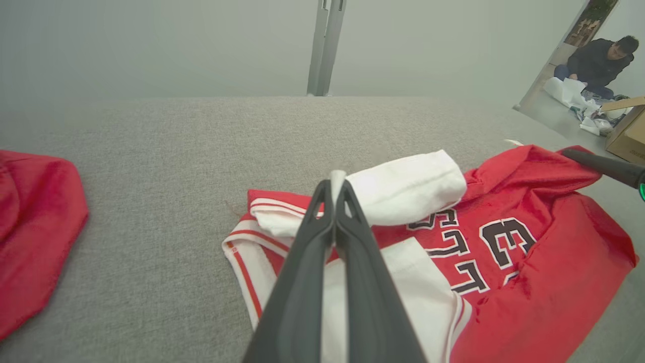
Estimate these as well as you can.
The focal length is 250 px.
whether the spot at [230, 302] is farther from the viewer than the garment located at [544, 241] No.
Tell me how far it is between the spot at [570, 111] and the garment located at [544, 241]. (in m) 2.746 m
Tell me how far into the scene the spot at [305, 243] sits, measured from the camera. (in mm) Maybe 73 mm.
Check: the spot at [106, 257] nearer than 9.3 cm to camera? No.
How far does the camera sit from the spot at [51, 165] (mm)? About 186 mm from the camera.
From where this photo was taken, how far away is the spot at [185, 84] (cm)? Around 59.4 cm.
